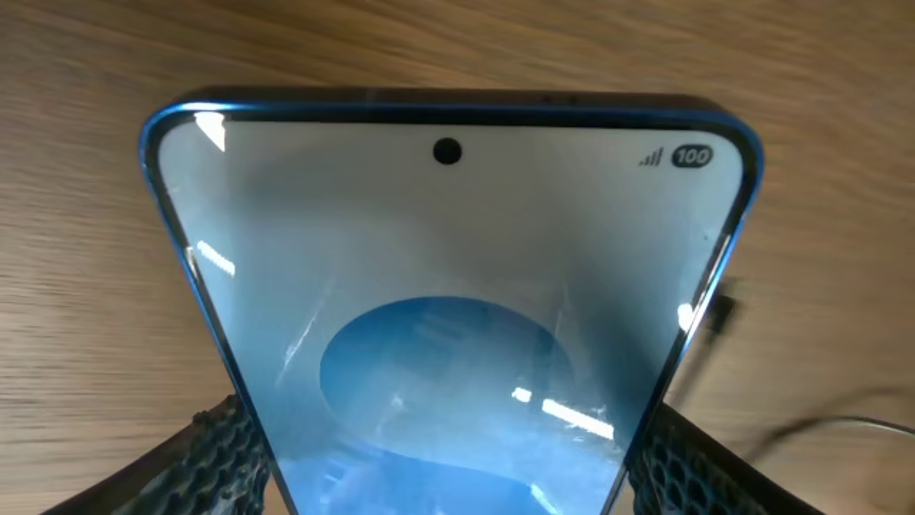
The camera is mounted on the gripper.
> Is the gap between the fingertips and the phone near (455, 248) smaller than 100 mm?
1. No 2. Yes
2. Yes
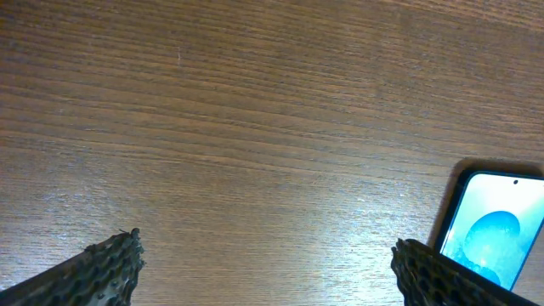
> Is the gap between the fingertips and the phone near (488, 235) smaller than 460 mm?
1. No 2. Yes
2. Yes
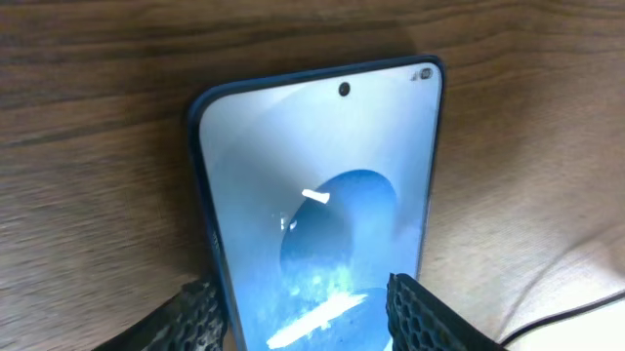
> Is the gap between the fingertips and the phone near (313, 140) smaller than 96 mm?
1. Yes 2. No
1. Yes
